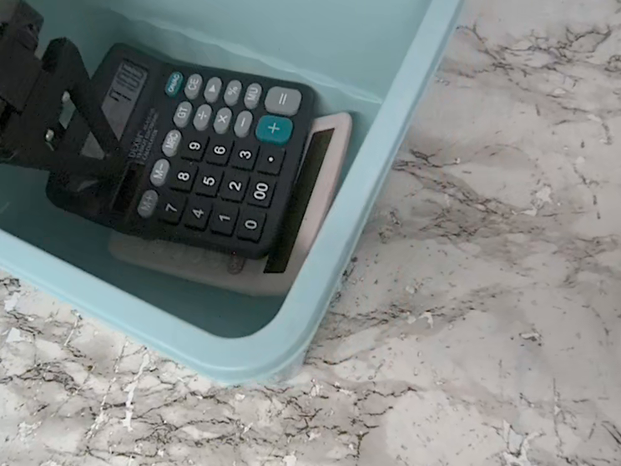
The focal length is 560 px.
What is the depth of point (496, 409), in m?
0.32
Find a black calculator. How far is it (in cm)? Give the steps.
Position in the image: (214, 129)
Opposite edges: (161, 238), (199, 65)
Size in pixels = sqrt((199 - 161)**2 + (238 - 65)**2) = 177 px
Physical size ~ 10.9 cm
Depth = focal length * physical size / size in pixels = 560 * 10.9 / 177 = 34.5 cm
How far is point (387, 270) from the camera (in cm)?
35.5
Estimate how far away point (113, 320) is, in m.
0.20
